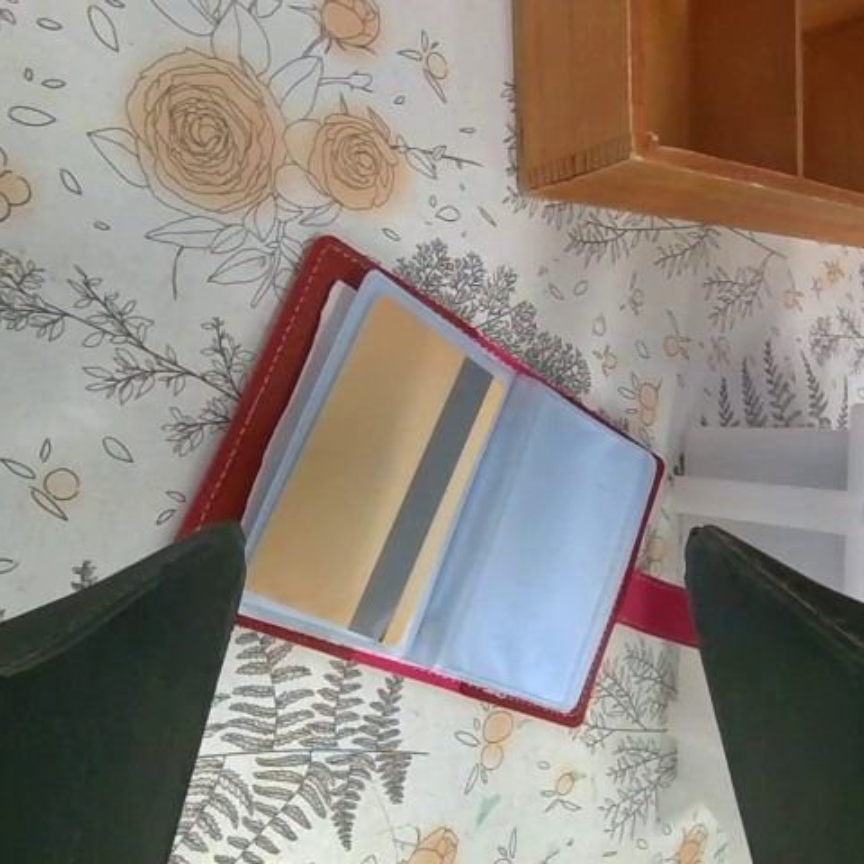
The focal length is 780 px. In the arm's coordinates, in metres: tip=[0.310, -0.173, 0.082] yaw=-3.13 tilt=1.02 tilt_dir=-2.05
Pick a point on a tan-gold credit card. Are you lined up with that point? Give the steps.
Tan-gold credit card: at (350, 459)
Going straight down, the gripper lands at: (312, 507)
Gap right in the picture ≈ 0.011 m
Gap up in the picture ≈ 0.012 m
Picture right, in the arm's axes = (cos(yaw), sin(yaw)) = (cos(-3.13), sin(-3.13)) = (-1.000, -0.012)
Picture up, in the arm's axes = (-sin(yaw), cos(yaw)) = (0.012, -1.000)
Move = gap right × picture right + gap up × picture up = 0.011 × (-1.000, -0.012) + 0.012 × (0.012, -1.000) = (-0.011, -0.012) m
Target = tip + move = (0.310, -0.173) + (-0.011, -0.012) = (0.299, -0.185) m
Distance to move = √((-0.011)² + (-0.012)²) = 0.016 m
Lined up (within 0.02 m)? 0.016 < 0.02, so yes
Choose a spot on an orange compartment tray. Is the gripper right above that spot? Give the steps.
Orange compartment tray: at (773, 180)
Going straight down, the gripper lands at: (312, 507)
Gap right in the picture ≈ 0.146 m
Gap up in the picture ≈ 0.103 m
Picture right, in the arm's axes = (cos(yaw), sin(yaw)) = (cos(-3.13), sin(-3.13)) = (-1.000, -0.012)
Picture up, in the arm's axes = (-sin(yaw), cos(yaw)) = (0.012, -1.000)
Move = gap right × picture right + gap up × picture up = 0.146 × (-1.000, -0.012) + 0.103 × (0.012, -1.000) = (-0.145, -0.105) m
Target = tip + move = (0.310, -0.173) + (-0.145, -0.105) = (0.165, -0.278) m
Distance to move = √((-0.145)² + (-0.105)²) = 0.179 m
Lined up (within 0.02 m)? 0.179 ≥ 0.02, so no
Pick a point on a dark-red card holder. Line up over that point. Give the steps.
Dark-red card holder: at (503, 513)
Going straight down, the gripper lands at: (312, 507)
Gap right in the picture ≈ 0.066 m
Gap up in the picture ≈ -0.007 m
Picture right, in the arm's axes = (cos(yaw), sin(yaw)) = (cos(-3.13), sin(-3.13)) = (-1.000, -0.012)
Picture up, in the arm's axes = (-sin(yaw), cos(yaw)) = (0.012, -1.000)
Move = gap right × picture right + gap up × picture up = 0.066 × (-1.000, -0.012) + (-0.007) × (0.012, -1.000) = (-0.066, 0.006) m
Target = tip + move = (0.310, -0.173) + (-0.066, 0.006) = (0.244, -0.167) m
Distance to move = √((-0.066)² + 0.006²) = 0.066 m
Lined up already (within 0.02 m)? 0.066 ≥ 0.02, so no
